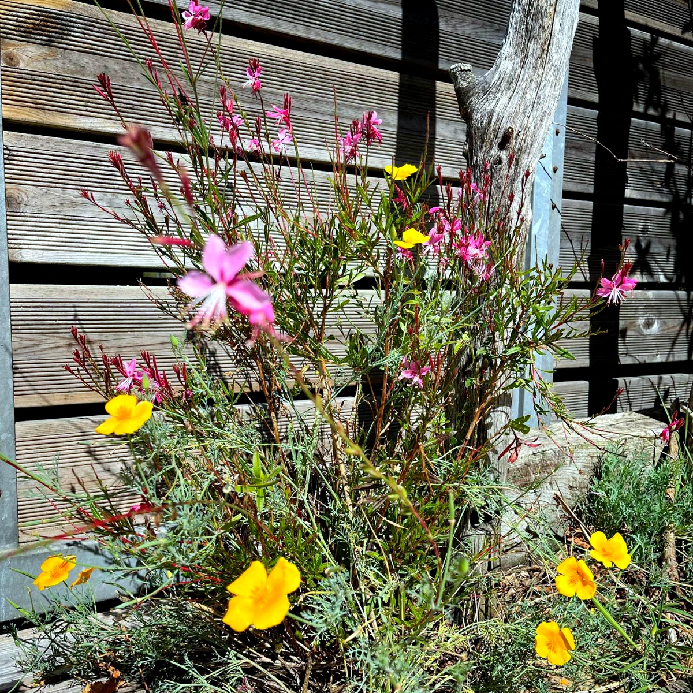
width across the metal fence post located at x=545, y=230 ... 0.042 meters
max dimension of the orange poppy flower located at x=261, y=596 ... 0.064 meters
closer: the metal fence post located at x=545, y=230 or the orange poppy flower located at x=261, y=596 ... the orange poppy flower
